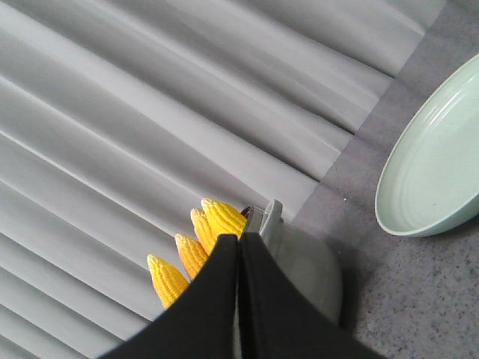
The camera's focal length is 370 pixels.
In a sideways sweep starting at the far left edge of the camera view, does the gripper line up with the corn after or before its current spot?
before
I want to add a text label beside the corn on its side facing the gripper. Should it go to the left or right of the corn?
right
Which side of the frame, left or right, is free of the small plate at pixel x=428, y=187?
left
